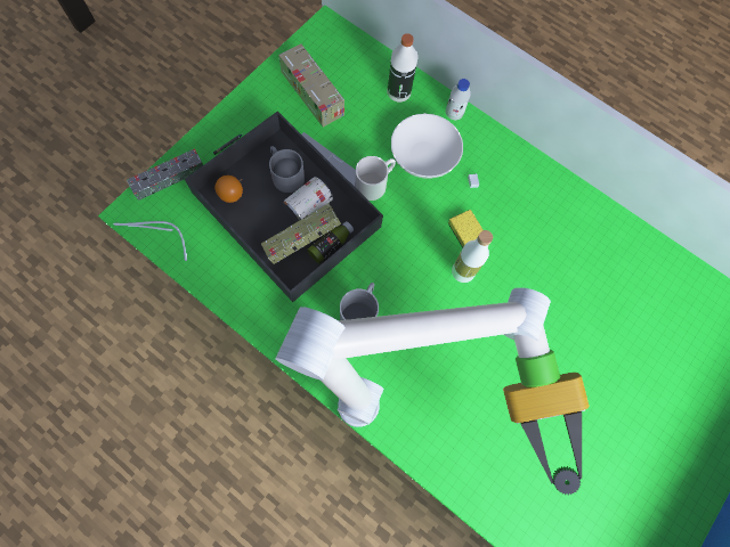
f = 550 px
How far is the gear at pixel (566, 480) from me, looking through this camera (meters)? Roughly is fine.
About 1.0 m.

Which has the larger distance to the camera, the spot at (371, 540) or the bottle at pixel (472, 258)?
The spot at (371, 540) lies farther out.

Depth-wise, which is further back, the spot at (122, 283) or the box at pixel (164, 174)?
That's the spot at (122, 283).

the spot at (324, 268) or the spot at (51, 362) nearer to camera
The spot at (324, 268) is the nearer one.

